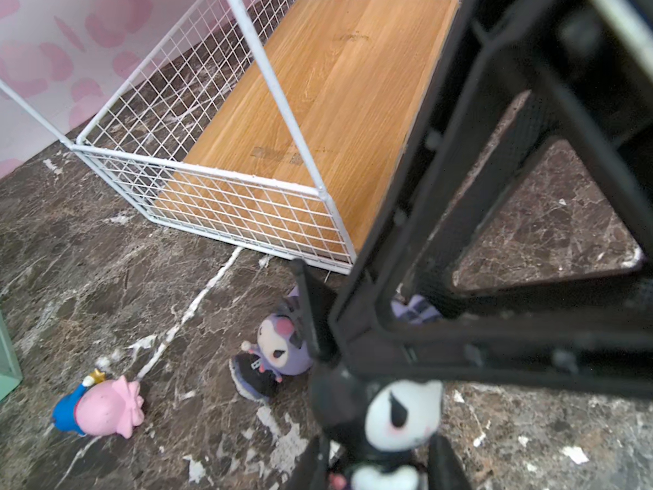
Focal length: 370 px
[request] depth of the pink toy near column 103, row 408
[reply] Depth: 21.5 cm.
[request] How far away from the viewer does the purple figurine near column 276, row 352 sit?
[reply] Depth: 20.3 cm.
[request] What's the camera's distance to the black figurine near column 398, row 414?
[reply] Maybe 7.4 cm.
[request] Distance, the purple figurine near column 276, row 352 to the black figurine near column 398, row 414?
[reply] 14.4 cm or so.
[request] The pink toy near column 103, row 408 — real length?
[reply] 5.1 cm, roughly.
